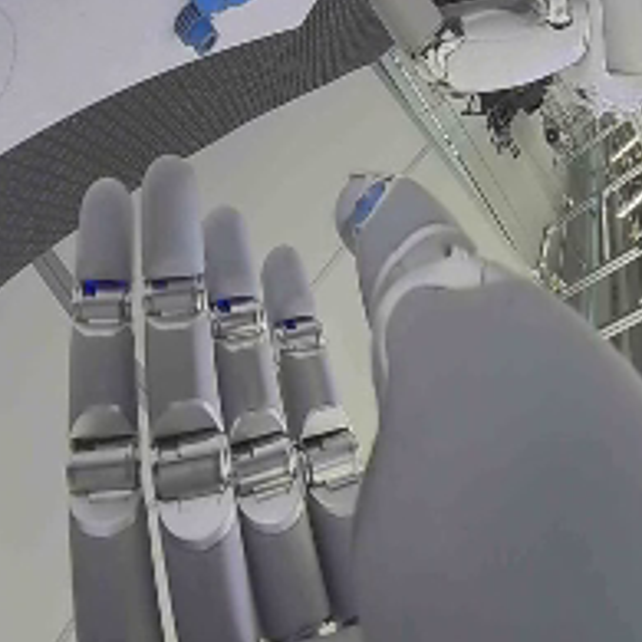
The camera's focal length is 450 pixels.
Is pixel column 258, row 24 less than 50 centimetres out from the lens? yes
What is the distance between the camera and pixel column 51, row 166? 25.2 centimetres
is pixel column 130, row 51 closer than 14 centimetres to the camera no
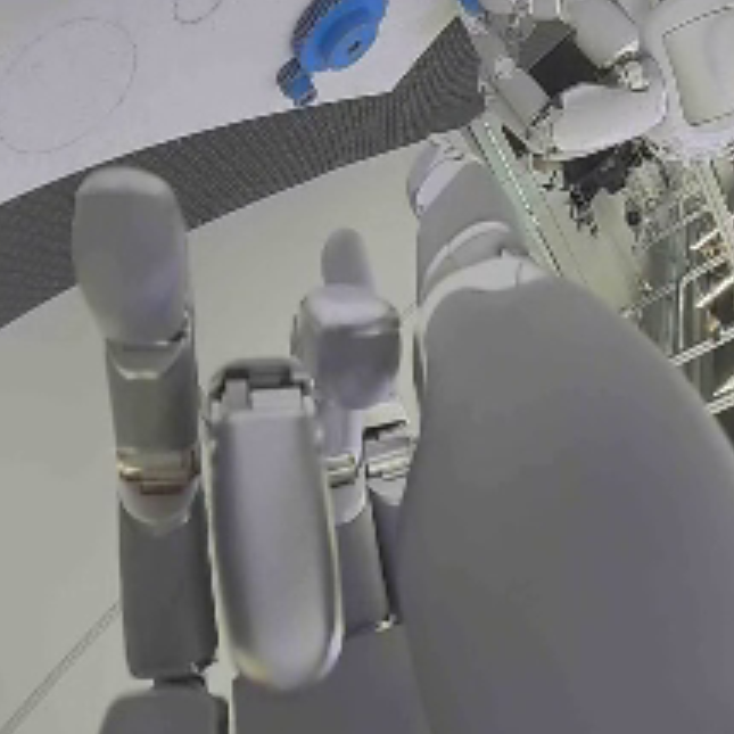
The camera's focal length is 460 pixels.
Is pixel column 66, row 442 less than 60 centimetres out from the lens? no
What is the distance between the camera and pixel column 431, row 66? 43.4 centimetres
is pixel column 295, row 1 closer than 9.4 centimetres to the camera no
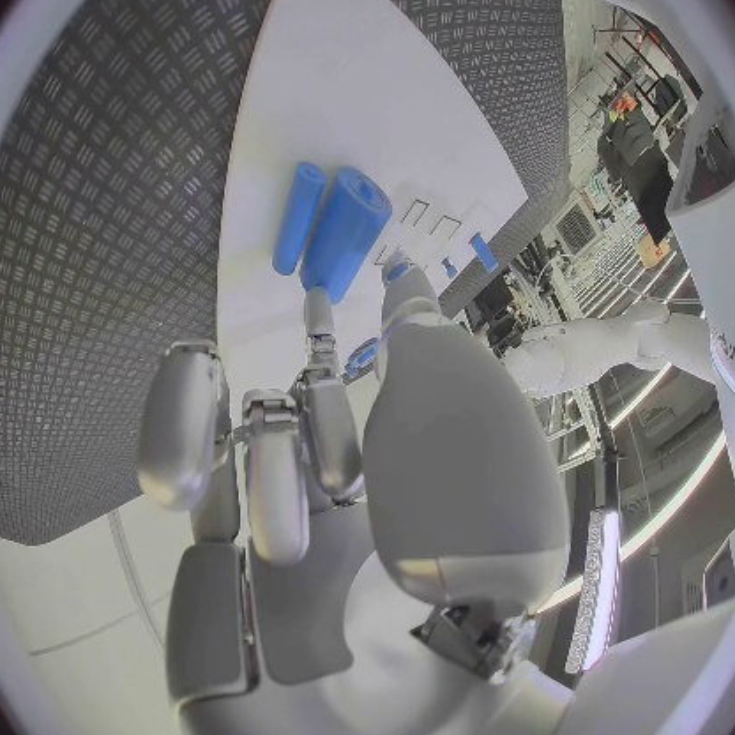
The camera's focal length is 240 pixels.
Is the blue block near column 334, row 221 less than 6 centimetres out from the lens? no
What is the distance between the camera and pixel column 179, row 225? 7.9 centimetres
is pixel column 356, row 356 closer than 23 centimetres to the camera no
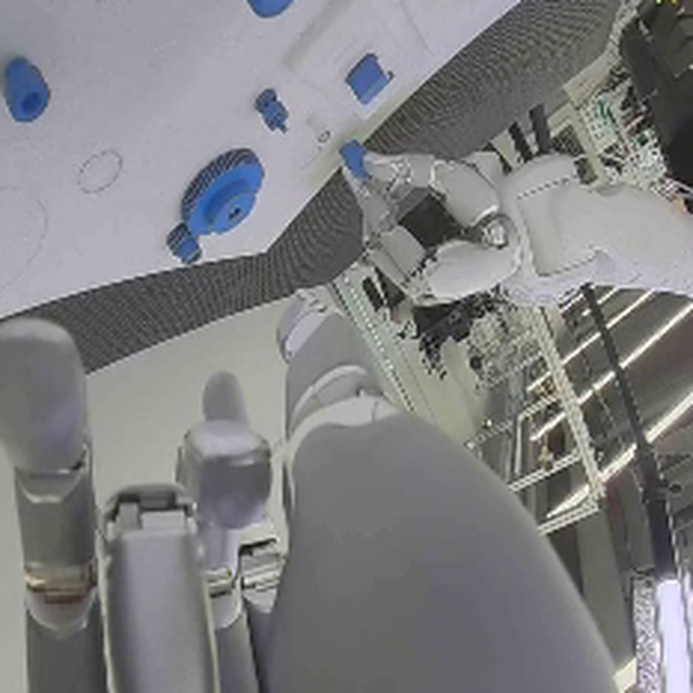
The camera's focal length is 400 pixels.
Is pixel column 22, row 173 less than 9.3 centimetres out from the lens? no
What is the distance between the camera and pixel column 370, row 141? 39.5 centimetres
is pixel column 93, row 200 closer than 10 centimetres to the camera no
